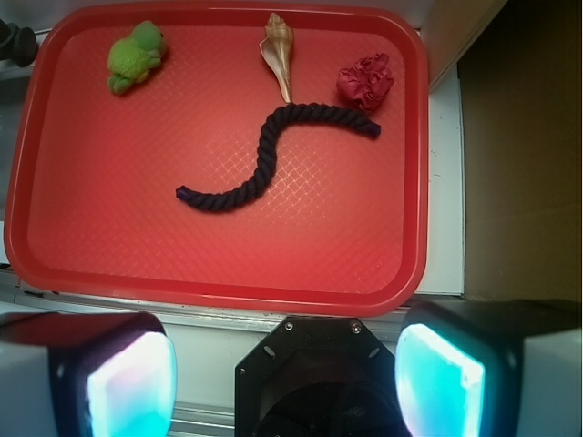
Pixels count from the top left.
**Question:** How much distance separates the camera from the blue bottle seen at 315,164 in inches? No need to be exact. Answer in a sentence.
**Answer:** This photo doesn't show any blue bottle.

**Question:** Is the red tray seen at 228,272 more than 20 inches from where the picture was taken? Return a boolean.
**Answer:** false

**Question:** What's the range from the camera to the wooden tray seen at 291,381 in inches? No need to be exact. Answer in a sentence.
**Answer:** There isn't a wooden tray in this view.

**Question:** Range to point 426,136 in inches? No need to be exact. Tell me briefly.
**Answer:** Estimated at 11 inches.

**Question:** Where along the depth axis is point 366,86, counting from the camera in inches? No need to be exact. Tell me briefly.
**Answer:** Roughly 11 inches from the viewpoint.

